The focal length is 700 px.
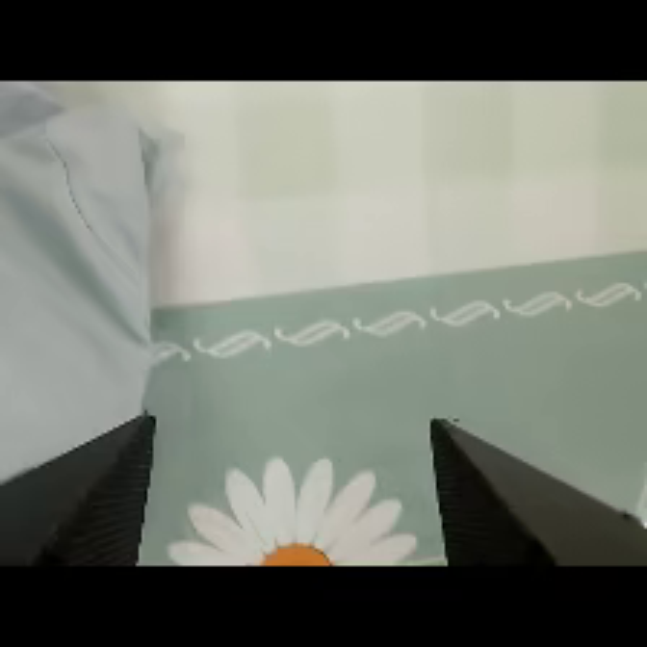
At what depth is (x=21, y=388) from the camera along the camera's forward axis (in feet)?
0.95

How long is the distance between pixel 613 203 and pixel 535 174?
0.04 metres

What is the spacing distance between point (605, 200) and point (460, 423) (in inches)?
4.86

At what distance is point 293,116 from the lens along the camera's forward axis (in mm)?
290

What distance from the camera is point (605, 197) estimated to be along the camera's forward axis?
1.056 ft

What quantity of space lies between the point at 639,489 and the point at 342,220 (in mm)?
205

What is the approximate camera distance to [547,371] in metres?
0.33

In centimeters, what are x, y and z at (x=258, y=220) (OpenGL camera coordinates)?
(-1.8, 4.8, -29.5)

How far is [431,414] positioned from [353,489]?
5.1 centimetres

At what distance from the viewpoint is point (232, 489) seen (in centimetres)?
31.4

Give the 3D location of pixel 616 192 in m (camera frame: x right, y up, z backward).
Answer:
(0.146, 0.066, -0.322)

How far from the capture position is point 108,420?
0.30m

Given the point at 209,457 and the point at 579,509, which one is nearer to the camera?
the point at 579,509

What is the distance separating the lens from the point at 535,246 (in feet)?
1.05

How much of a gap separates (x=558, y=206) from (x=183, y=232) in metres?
0.17

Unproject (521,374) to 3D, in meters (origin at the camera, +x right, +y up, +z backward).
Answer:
(0.104, -0.019, -0.329)

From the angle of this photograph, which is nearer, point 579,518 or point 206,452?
point 579,518

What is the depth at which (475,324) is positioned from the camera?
321mm

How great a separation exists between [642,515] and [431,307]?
0.16 metres

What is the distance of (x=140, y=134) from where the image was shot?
0.917 feet

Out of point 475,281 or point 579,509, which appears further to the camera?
point 475,281
